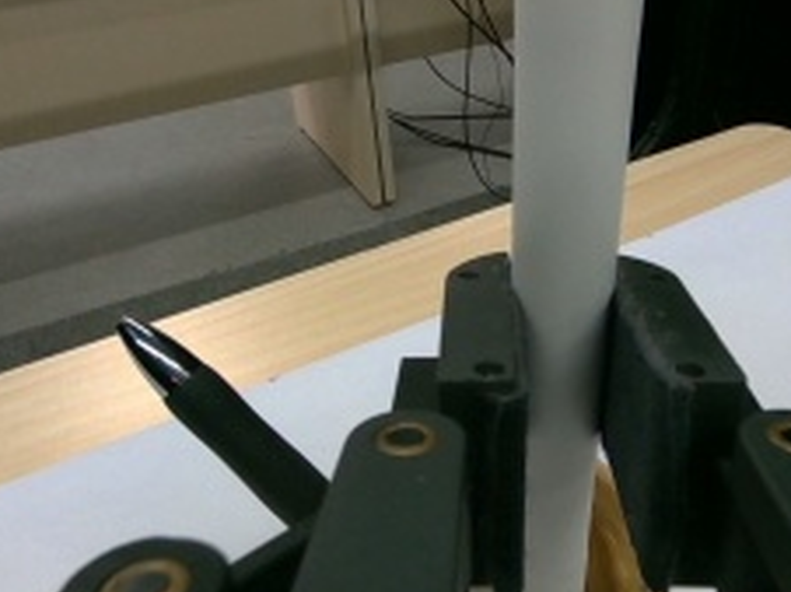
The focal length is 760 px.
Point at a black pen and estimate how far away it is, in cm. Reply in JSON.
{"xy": [211, 411], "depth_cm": 14.3}
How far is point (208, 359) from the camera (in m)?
0.359
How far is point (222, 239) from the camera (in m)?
1.775
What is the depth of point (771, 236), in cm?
39.6
